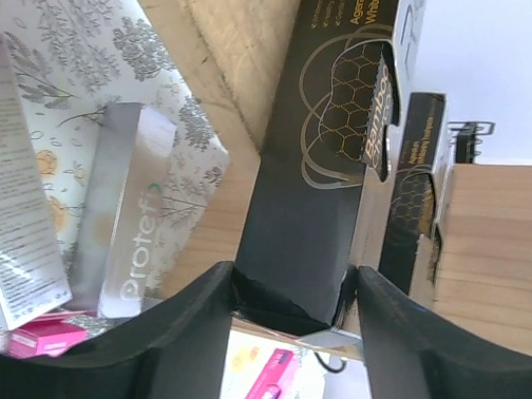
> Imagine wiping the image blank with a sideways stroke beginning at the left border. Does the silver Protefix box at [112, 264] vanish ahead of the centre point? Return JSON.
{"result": "yes"}
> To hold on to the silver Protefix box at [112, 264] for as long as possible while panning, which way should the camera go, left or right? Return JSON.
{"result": "left"}
